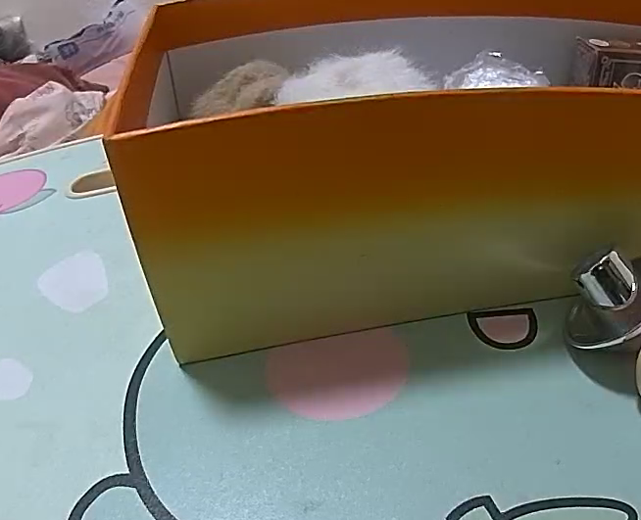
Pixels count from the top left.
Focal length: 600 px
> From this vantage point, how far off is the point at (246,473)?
12.9cm
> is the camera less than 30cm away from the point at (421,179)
yes
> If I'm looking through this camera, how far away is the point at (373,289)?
15.2cm
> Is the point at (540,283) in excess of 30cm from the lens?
no
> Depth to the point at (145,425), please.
14.3cm
